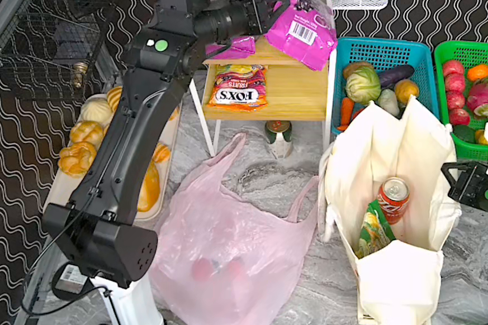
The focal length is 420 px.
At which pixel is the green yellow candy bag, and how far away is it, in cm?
(376, 232), 82.3 cm
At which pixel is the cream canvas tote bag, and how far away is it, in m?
(397, 285), 0.665 m
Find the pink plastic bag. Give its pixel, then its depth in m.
(232, 261), 0.882 m
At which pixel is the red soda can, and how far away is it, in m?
(394, 192), 0.862 m
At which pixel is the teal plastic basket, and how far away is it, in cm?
(419, 55), 116.6 cm
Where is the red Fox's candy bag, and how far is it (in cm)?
(241, 87), 94.3 cm
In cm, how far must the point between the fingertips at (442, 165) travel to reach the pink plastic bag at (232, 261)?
47.1
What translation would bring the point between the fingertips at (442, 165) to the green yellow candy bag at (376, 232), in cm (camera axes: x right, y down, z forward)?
-9.5, 14.3, 9.4
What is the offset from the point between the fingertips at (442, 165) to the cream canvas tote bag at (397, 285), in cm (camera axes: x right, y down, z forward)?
-9.5, 18.4, -6.5
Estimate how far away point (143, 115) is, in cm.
48.9
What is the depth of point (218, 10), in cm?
59.3
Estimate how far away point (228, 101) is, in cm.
92.7
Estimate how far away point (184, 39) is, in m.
0.522
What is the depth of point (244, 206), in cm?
93.0
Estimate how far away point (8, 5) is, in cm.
79.4
